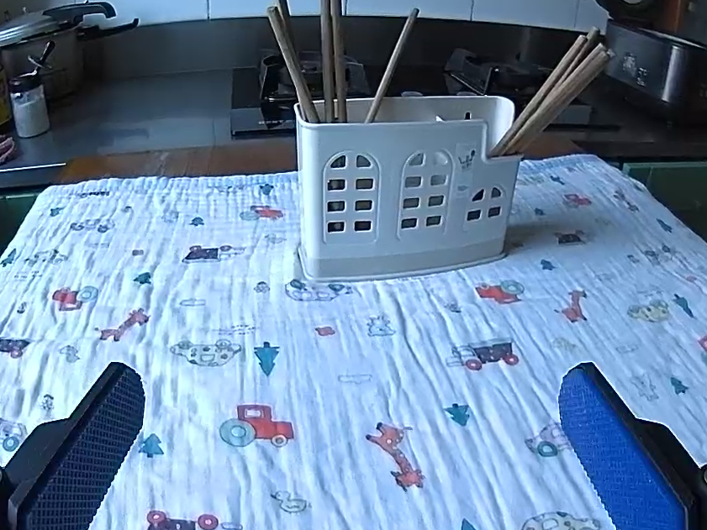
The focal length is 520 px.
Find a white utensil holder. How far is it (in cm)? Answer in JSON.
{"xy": [404, 192], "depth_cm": 41.9}
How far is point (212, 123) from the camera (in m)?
0.84
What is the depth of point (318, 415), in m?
0.32
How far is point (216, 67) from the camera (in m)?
1.16
